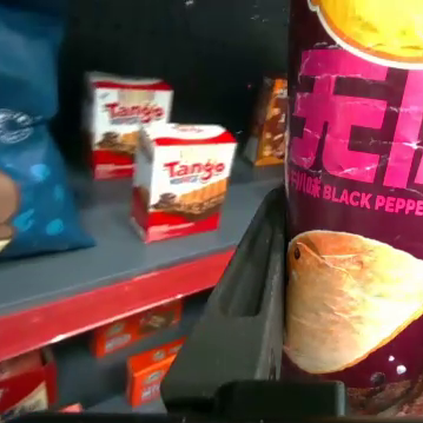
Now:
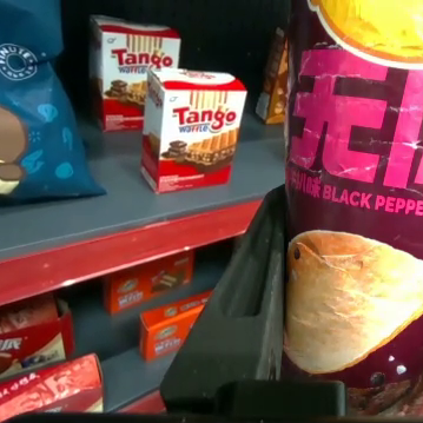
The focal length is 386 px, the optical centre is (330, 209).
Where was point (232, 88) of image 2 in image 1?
[221, 141]
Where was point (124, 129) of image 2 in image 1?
[114, 177]
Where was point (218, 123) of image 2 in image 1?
[207, 174]
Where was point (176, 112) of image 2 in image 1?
[166, 166]
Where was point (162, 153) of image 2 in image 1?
[152, 205]
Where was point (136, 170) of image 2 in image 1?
[125, 220]
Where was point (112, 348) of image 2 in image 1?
[97, 395]
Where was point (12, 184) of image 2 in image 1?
[2, 243]
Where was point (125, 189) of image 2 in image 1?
[115, 240]
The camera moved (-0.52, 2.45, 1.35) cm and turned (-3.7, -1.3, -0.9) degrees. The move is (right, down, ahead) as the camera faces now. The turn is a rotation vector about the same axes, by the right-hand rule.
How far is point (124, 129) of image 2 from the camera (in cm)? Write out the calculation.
In image 1: (114, 177)
Lens distortion: small
With the camera's turn undone = (114, 177) rotated by (3.7, 1.3, 0.9) degrees = (124, 149)
Shift in y = 149 − 129 = 20 px
Pixels from centre = 149 − 209 = -60 px
Depth = (focal length × move down − pixels from centre × move ahead) / shift = (386 × 2.45 − (-60) × 1.35) / 20 = (945.7 − (-81)) / 20 = 1026.7 / 20 = 51.3 cm
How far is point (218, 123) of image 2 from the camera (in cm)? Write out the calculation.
In image 1: (207, 174)
Lens distortion: small
With the camera's turn undone = (207, 174) rotated by (3.7, 1.3, 0.9) degrees = (216, 147)
Shift in y = 147 − 123 = 24 px
Pixels from centre = 147 − 209 = -62 px
Depth = (focal length × move down − pixels from centre × move ahead) / shift = (386 × 2.45 − (-62) × 1.35) / 24 = (945.7 − (-83.7)) / 24 = 1029.4 / 24 = 42.9 cm
